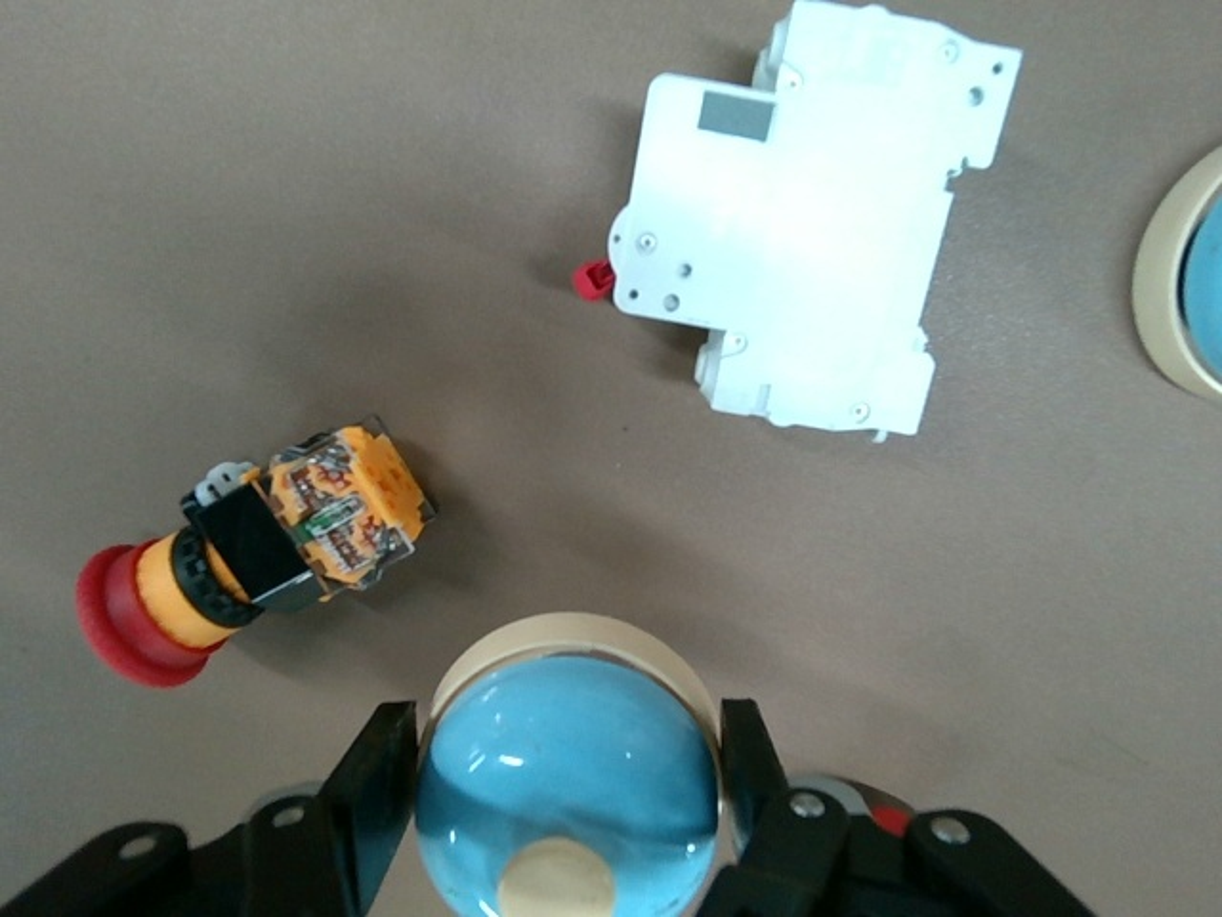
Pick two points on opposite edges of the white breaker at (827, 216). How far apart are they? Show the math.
Actual span ≈ 6.0 cm
Opposite edges: (636, 163), (938, 248)
Span in the image = sqrt((938 - 636)^2 + (248 - 163)^2) = 314 px
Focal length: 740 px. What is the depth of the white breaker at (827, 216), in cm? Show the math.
Distance = focal length * actual span / span in the image = 740 * 6.0 / 314 = 14.1 cm
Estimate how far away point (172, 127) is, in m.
0.173
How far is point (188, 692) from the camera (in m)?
0.212
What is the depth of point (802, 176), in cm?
13.9
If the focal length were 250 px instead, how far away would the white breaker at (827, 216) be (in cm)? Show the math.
Distance = focal length * actual span / span in the image = 250 * 6.0 / 314 = 4.8 cm
